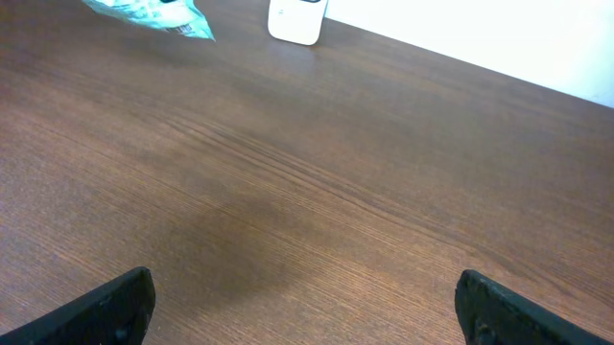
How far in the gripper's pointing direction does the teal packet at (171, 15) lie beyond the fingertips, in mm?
about 257 mm
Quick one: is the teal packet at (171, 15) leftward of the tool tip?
yes
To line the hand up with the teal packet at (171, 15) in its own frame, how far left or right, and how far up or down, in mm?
129 mm left; 84 mm up
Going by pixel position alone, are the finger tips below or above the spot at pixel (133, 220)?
below
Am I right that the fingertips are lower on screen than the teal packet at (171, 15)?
yes
